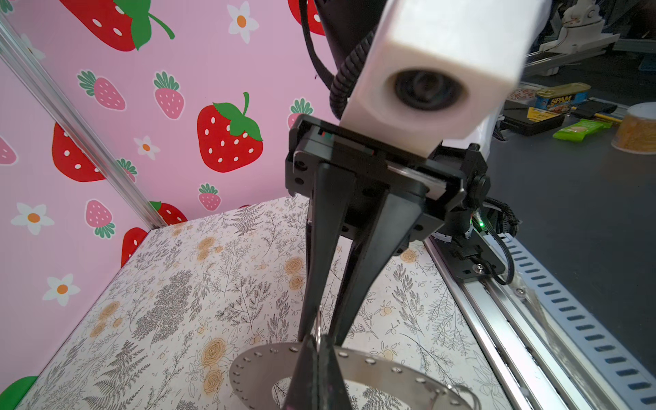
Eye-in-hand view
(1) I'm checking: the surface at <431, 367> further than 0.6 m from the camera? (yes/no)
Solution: No
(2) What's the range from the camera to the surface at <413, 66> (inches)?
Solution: Approx. 2.3 in
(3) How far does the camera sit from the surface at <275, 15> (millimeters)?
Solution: Approx. 474 mm
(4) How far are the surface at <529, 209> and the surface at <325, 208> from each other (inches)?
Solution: Approx. 18.6 in
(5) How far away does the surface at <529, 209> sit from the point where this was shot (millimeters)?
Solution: Approx. 406 mm
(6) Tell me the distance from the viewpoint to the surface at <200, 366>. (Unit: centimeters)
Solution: Approx. 34.7 cm
